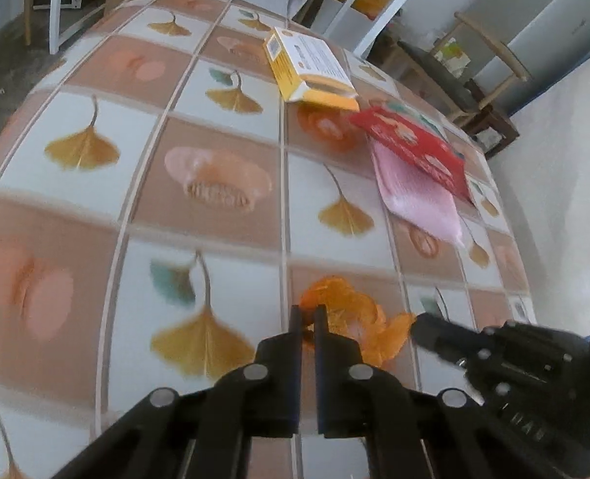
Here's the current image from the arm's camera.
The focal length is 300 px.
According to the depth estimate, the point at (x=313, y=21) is 1327 millimeters from the camera.
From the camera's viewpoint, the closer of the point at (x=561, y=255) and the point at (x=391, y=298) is the point at (x=391, y=298).
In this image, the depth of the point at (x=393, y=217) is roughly 259 millimeters.
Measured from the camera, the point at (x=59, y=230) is 124 millimeters away.
